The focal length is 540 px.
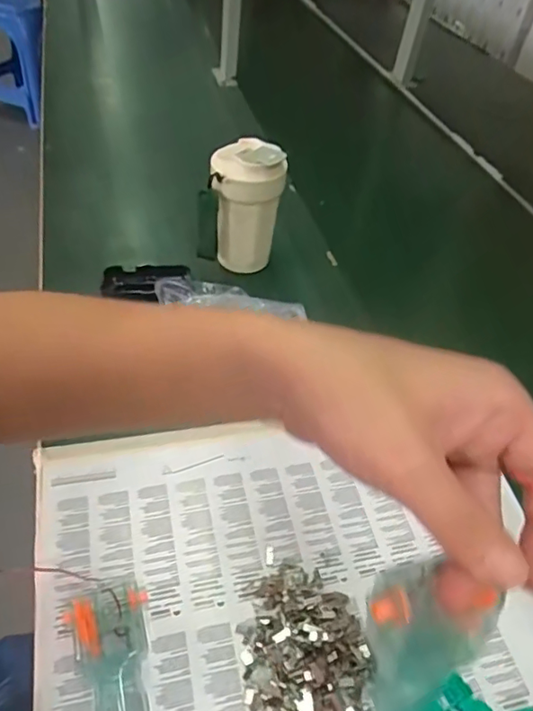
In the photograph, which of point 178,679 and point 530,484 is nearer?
point 530,484

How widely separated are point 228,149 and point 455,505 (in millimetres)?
567

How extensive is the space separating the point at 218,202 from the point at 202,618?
0.46m

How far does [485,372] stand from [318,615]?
0.29m

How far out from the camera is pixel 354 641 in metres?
0.41

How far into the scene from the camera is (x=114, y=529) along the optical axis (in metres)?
0.47

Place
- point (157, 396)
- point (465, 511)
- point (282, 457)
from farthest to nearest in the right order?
1. point (282, 457)
2. point (157, 396)
3. point (465, 511)

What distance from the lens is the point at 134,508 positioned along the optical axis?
0.48 m

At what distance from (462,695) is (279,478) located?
0.22 meters

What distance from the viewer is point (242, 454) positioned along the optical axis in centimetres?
52.8

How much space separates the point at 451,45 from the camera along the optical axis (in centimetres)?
139.5

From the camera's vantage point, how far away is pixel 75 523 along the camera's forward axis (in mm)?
465

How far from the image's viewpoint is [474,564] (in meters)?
0.20

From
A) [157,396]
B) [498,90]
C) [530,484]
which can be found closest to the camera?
[530,484]

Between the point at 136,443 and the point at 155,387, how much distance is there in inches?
10.70

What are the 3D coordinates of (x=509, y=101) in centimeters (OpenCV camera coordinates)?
(65.1, -68.2, 148.7)

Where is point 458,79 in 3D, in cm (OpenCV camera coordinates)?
(50.2, -72.1, 144.5)

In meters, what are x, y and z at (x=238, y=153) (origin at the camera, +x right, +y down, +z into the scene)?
(-0.034, -0.246, 0.664)

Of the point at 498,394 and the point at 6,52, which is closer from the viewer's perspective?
the point at 498,394

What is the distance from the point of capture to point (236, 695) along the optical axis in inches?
15.26

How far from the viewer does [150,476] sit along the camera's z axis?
49.9cm

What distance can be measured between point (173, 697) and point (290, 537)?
152 millimetres

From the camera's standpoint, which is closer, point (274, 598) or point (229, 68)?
point (274, 598)
